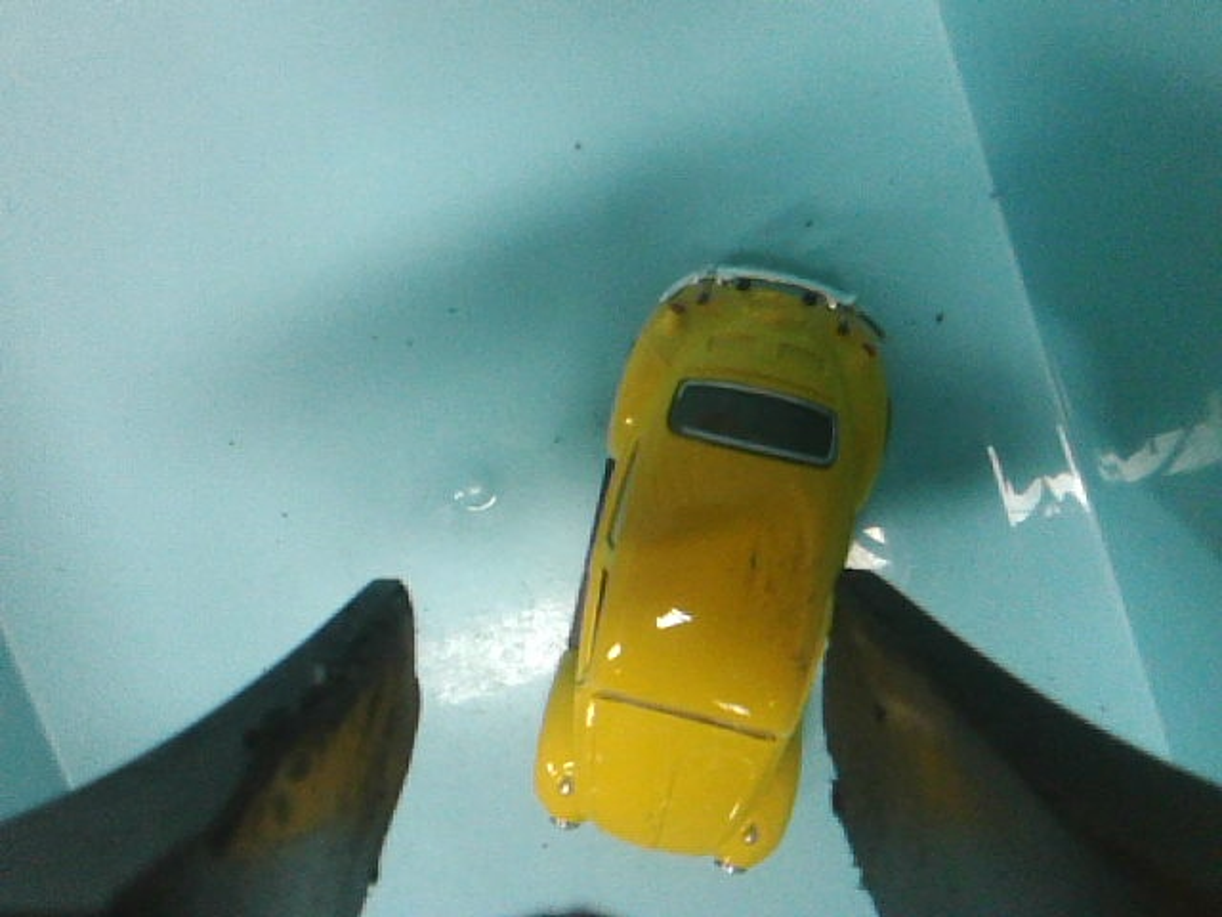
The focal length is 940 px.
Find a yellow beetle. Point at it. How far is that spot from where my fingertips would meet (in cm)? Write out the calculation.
Where the fingertips would meet: pixel (609, 688), depth ≈ 11.6 cm
Yellow beetle: pixel (749, 425), depth ≈ 13.7 cm
Forward = object depth − fingertip depth = 13.7 − 11.6 = 2.1 cm
Right of the fingertips ≈ 2.0 cm
Down from the fingertips ≈ -3.2 cm
Distance = √(forward² + right² + down²) = √(2.1² + 2.0² + (-3.2)²) = 4.3 cm
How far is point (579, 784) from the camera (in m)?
0.142
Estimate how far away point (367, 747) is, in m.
0.097
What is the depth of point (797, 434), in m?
0.137
